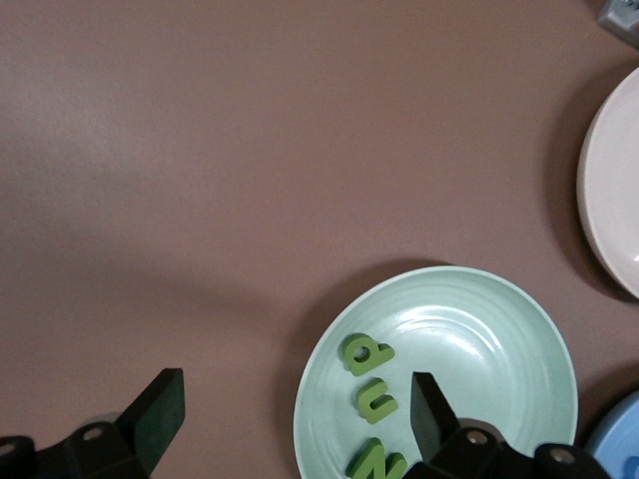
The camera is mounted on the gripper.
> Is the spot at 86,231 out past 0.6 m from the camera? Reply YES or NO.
NO.
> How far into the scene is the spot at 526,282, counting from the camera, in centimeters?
The depth is 29.0 cm.
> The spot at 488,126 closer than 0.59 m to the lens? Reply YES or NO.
YES.
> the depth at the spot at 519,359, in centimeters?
I'd estimate 28.0 cm.
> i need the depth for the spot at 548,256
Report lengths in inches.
It's roughly 11.5 in from the lens.
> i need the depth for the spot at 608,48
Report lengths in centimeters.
Depth: 29.9 cm.
